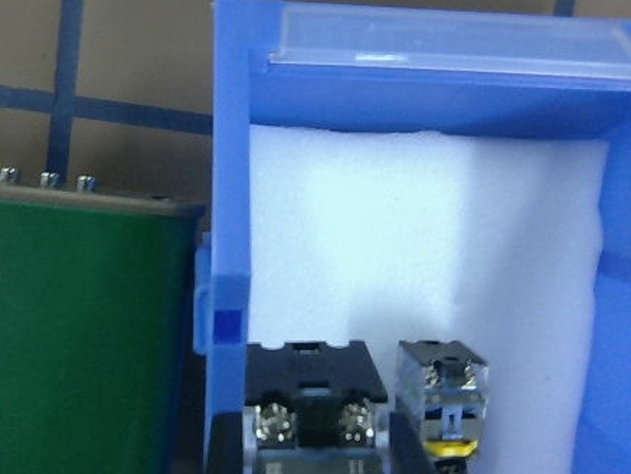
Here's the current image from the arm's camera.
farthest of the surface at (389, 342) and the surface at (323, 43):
the surface at (389, 342)
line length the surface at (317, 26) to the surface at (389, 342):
0.145 m
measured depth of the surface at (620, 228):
0.310 m
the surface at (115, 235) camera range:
0.247 m
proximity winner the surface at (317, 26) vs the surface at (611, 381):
the surface at (317, 26)
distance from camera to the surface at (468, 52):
0.263 m
